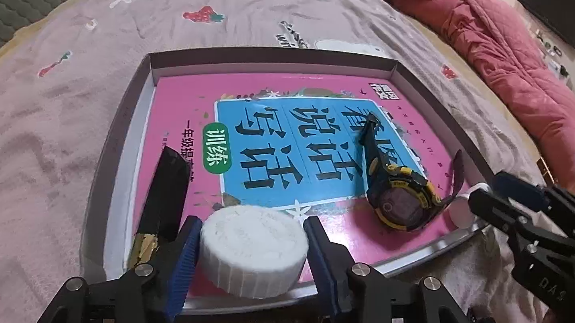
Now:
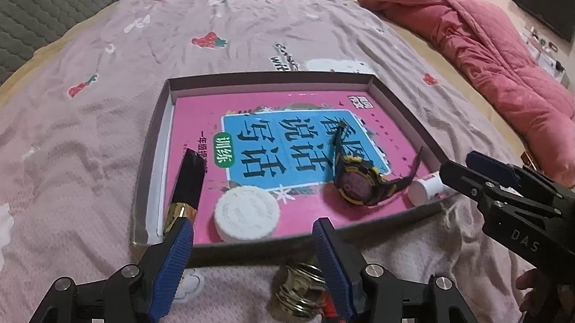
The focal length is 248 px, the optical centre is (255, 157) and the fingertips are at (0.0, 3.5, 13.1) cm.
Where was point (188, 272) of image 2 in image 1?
out of view
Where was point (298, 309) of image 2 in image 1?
out of view
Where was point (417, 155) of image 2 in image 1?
[452, 161]
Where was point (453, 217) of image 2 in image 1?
[492, 237]
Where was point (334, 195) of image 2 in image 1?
[368, 216]
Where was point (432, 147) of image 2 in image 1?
[470, 152]
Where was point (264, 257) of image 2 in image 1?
[275, 314]
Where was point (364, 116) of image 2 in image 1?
[390, 109]
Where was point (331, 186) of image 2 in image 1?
[364, 203]
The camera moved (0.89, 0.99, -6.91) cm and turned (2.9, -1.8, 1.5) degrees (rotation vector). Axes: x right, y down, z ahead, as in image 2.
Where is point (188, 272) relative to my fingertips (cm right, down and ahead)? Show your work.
In image 1: out of view, so can't triangulate
Depth by eye ≈ 15.3 cm
Right of the camera ≈ -4.6 cm
Down from the camera ≈ 7.9 cm
Offset = (right, down, depth) - fingertips = (-4.6, 7.9, 15.3) - (0.0, 3.5, 13.1) = (-4.6, 4.4, 2.2) cm
Would the fingertips close on that exact spot? no
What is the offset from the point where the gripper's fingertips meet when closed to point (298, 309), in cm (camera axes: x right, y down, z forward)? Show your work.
In image 1: out of view, so can't triangulate
Depth by eye ≈ 14.1 cm
Right of the camera ≈ 2.9 cm
Down from the camera ≈ 10.1 cm
Offset = (right, down, depth) - fingertips = (2.9, 10.1, 14.1) - (0.0, 3.5, 13.1) = (2.9, 6.6, 1.0) cm
Would the fingertips close on that exact spot? no
